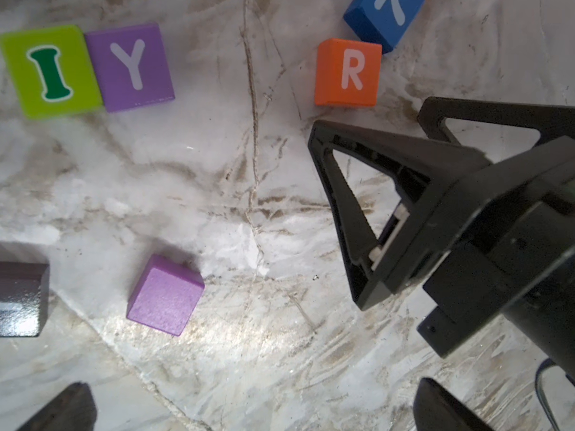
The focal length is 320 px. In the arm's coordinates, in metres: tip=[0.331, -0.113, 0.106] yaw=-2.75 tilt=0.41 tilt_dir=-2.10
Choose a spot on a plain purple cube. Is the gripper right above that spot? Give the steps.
Plain purple cube: at (166, 295)
Where the gripper would land: (204, 283)
Gap right in the picture ≈ -0.020 m
Gap up in the picture ≈ -0.003 m
Picture right, in the arm's axes = (cos(yaw), sin(yaw)) = (cos(-2.75), sin(-2.75)) = (-0.924, -0.382)
Picture up, in the arm's axes = (-sin(yaw), cos(yaw)) = (0.382, -0.924)
Move = gap right × picture right + gap up × picture up = -0.020 × (-0.924, -0.382) + (-0.003) × (0.382, -0.924) = (0.017, 0.010) m
New position = tip + move = (0.331, -0.113) + (0.017, 0.010) = (0.348, -0.103) m
Distance to move = √(0.017² + 0.010²) = 0.01972 m
Lined up (within 0.02 m)? 0.01972 < 0.02, so yes
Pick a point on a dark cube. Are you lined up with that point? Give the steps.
Dark cube: at (4, 299)
Where the gripper would land: (204, 283)
Gap right in the picture ≈ -0.088 m
Gap up in the picture ≈ 0.006 m (measured parallel to the ground, though from here the point appears below the landing spot)
Picture right, in the arm's axes = (cos(yaw), sin(yaw)) = (cos(-2.75), sin(-2.75)) = (-0.924, -0.382)
Picture up, in the arm's axes = (-sin(yaw), cos(yaw)) = (0.382, -0.924)
Move = gap right × picture right + gap up × picture up = -0.088 × (-0.924, -0.382) + 0.006 × (0.382, -0.924) = (0.084, 0.028) m
New position = tip + move = (0.331, -0.113) + (0.084, 0.028) = (0.415, -0.085) m
Distance to move = √(0.084² + 0.028²) = 0.089 m
Lined up (within 0.02 m)? 0.089 ≥ 0.02, so no
